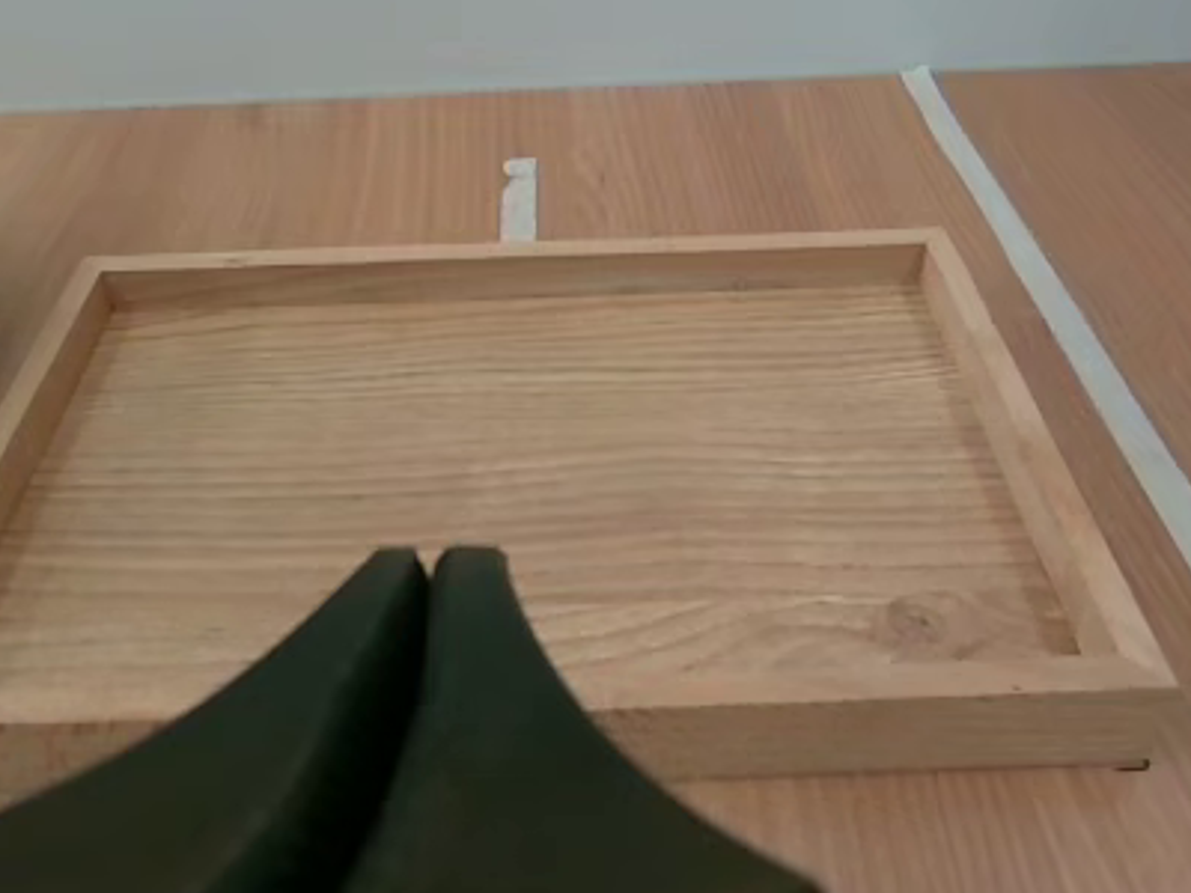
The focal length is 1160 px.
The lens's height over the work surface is 21.7 centimetres.
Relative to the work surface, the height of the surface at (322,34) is 2.8 centimetres.
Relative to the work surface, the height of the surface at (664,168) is 0.0 centimetres.
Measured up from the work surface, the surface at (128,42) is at 2.9 centimetres.
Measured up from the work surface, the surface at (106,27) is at 3.5 centimetres.
